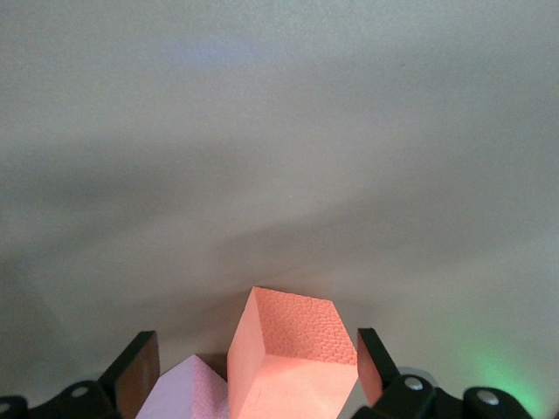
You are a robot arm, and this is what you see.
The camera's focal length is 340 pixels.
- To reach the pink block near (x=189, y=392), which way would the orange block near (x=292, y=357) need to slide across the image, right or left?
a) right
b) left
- b
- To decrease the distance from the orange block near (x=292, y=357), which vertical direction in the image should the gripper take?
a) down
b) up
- a
